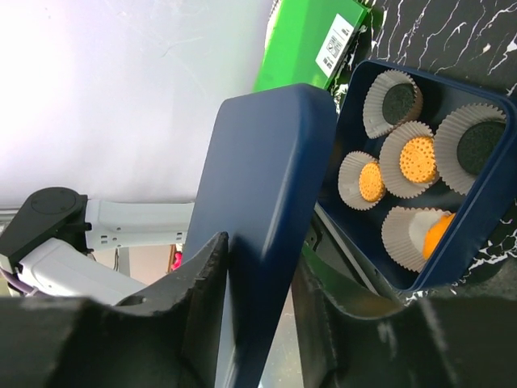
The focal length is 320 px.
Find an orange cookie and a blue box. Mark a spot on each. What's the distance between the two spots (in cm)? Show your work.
Orange cookie: pixel (417, 155), depth: about 32.6 cm
Blue box: pixel (480, 210), depth: about 24.8 cm
Difference across the image: about 5.5 cm
Depth difference = 32.6 - 24.8 = 7.8 cm
Straight-line distance = sqrt(difference across the image^2 + depth difference^2) = sqrt(5.5^2 + 7.8^2) = 9.5 cm
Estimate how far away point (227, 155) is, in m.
0.175
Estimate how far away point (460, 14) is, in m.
0.297
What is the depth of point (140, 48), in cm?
61.6
